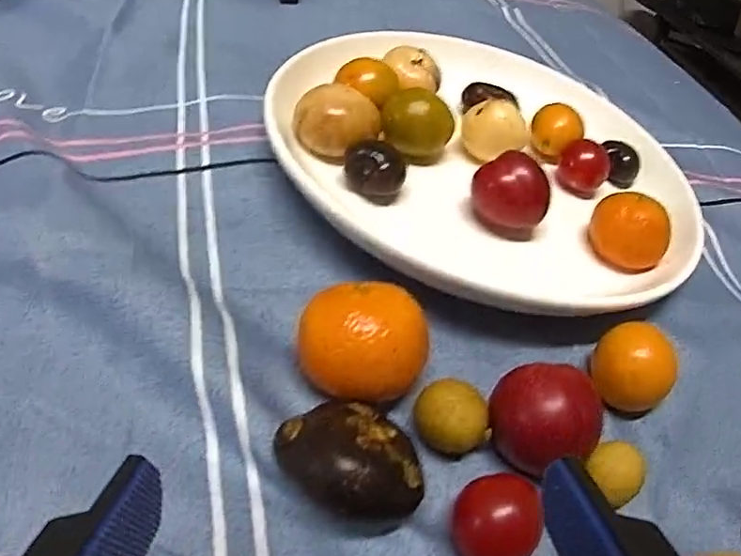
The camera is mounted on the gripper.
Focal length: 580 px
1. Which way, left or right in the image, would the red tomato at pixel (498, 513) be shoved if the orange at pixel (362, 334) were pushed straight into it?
Right.
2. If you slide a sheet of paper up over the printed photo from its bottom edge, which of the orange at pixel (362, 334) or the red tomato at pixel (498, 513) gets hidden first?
The red tomato.
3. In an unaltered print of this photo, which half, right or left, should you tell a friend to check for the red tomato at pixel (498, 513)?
Right.
